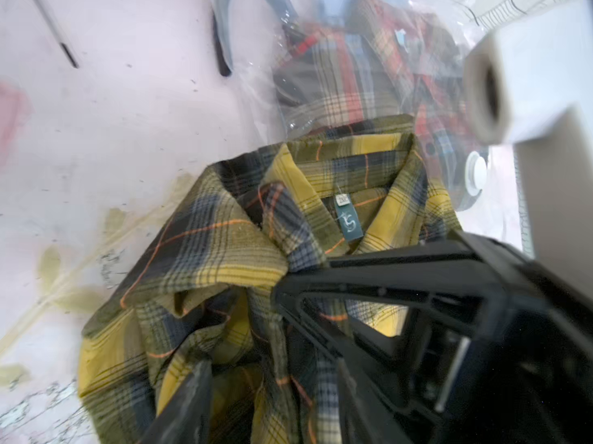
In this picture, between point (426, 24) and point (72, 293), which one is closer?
point (72, 293)

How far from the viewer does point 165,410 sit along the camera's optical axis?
0.228ft

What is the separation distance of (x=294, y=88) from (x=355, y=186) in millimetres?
96

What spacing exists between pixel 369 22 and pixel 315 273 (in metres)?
0.266

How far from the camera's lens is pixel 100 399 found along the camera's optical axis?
15.2 cm

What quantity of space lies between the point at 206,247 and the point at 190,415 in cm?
6.9

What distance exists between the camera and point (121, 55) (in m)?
0.197

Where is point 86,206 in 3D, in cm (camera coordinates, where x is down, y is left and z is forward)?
(-1.0, 14.4, 17.6)

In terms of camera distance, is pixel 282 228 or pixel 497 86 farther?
pixel 282 228

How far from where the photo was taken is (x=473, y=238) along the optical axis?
0.122 metres

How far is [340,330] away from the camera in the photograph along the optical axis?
122 millimetres

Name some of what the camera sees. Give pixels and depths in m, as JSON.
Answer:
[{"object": "teal neck label", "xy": [350, 222], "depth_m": 0.219}]

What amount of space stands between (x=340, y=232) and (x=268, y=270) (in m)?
0.092

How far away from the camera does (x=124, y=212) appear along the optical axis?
0.189m

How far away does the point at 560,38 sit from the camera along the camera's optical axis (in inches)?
2.78

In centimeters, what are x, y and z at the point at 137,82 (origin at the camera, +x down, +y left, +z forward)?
(-10.1, 12.3, 20.2)

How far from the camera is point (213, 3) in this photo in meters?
0.235

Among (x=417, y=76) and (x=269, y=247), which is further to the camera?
(x=417, y=76)
